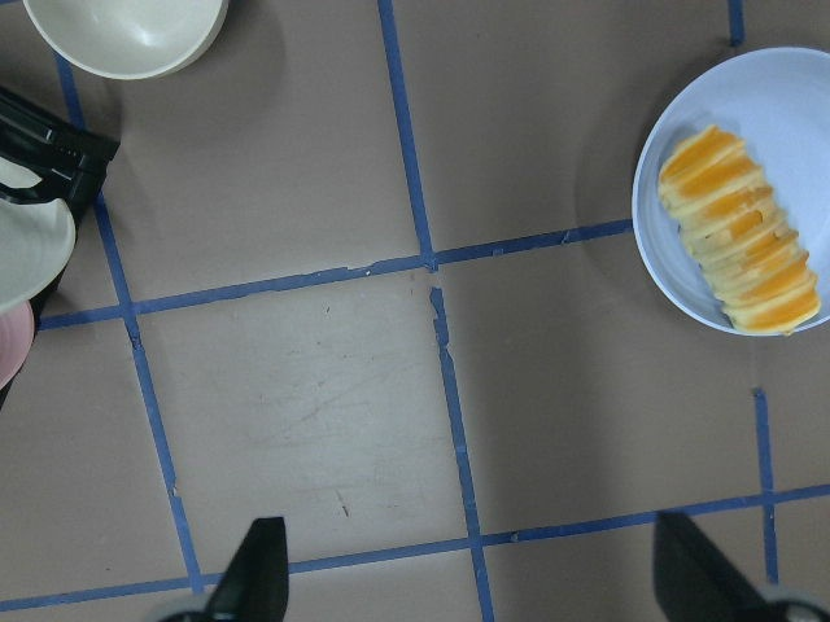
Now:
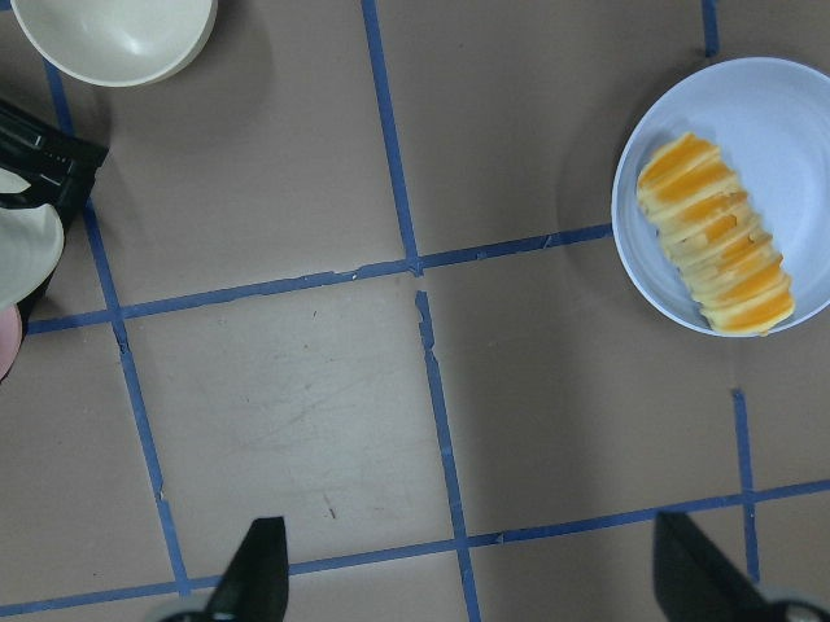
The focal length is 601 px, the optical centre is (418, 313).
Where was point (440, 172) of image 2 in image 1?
[455, 167]
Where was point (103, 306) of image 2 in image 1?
[115, 302]
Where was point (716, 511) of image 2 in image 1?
[735, 512]
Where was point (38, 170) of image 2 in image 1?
[49, 164]
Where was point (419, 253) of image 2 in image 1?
[434, 249]
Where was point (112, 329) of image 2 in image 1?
[124, 325]
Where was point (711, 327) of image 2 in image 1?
[733, 325]
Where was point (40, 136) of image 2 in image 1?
[51, 130]
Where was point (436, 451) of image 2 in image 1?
[450, 449]
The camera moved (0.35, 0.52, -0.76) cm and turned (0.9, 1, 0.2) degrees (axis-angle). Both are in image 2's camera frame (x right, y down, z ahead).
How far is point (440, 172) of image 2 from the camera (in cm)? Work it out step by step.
Same point in image 1: (455, 167)
Lens distortion: small
With the camera's turn undone = (455, 167) rotated by (-0.9, -1, -0.2) degrees = (444, 177)
Parallax in y = 177 - 172 = 5 px, too small to triangulate
Depth by eye ≈ 45.8 cm
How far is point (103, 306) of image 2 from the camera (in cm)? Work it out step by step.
Same point in image 1: (115, 302)
Lens distortion: small
With the camera's turn undone = (115, 302) rotated by (-0.9, -1, -0.2) degrees = (102, 312)
Parallax in y = 312 - 306 = 6 px, too small to triangulate
Depth by eye ≈ 47.6 cm
